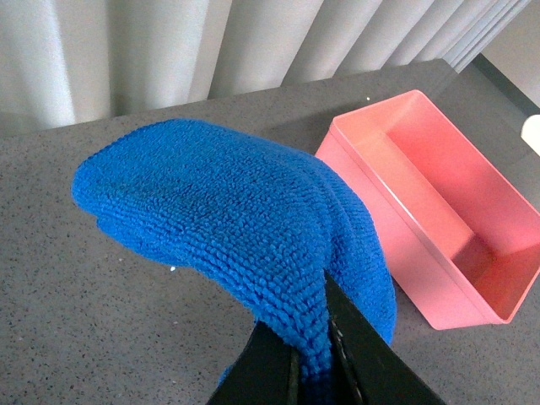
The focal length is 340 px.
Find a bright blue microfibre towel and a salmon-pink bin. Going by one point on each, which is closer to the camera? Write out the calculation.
Bright blue microfibre towel: at (239, 207), depth ≈ 9.4 cm
Salmon-pink bin: at (458, 231), depth ≈ 58.5 cm
Comparison: 9.4 < 58.5
Closer: bright blue microfibre towel
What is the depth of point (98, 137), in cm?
44.0
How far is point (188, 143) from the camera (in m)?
0.135
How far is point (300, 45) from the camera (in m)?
0.556
